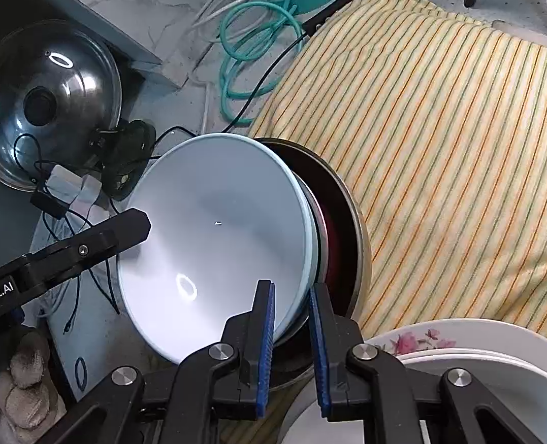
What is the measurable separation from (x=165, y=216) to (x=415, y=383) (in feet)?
0.464

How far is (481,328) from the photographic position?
0.401 ft

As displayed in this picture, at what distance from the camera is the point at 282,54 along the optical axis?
0.291 metres

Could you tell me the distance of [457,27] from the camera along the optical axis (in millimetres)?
185

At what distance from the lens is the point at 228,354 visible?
0.258 ft

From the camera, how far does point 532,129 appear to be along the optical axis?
0.466 feet

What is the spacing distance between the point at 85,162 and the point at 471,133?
52.9 cm

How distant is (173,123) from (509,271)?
409mm

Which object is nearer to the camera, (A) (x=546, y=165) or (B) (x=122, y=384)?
(B) (x=122, y=384)

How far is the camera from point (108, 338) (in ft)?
1.195

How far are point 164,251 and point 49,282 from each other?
0.218 feet

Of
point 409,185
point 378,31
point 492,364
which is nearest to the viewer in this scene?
point 492,364

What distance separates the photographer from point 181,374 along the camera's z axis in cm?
6.9

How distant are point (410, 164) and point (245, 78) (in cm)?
24.0

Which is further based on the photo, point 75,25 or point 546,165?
point 75,25

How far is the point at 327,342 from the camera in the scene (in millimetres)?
84

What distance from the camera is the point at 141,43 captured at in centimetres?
34.8

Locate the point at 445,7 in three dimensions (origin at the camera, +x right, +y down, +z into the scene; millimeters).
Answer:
(171, -216, 223)

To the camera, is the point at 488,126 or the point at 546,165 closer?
the point at 546,165

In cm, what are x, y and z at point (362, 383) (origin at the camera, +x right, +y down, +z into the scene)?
(2.2, 4.1, 6.9)

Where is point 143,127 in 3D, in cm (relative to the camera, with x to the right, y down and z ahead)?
(-19.1, -13.7, 41.6)

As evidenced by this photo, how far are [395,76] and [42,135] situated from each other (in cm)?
49.4

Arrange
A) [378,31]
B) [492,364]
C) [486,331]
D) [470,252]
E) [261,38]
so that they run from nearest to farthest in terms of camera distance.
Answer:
[492,364] → [486,331] → [470,252] → [378,31] → [261,38]
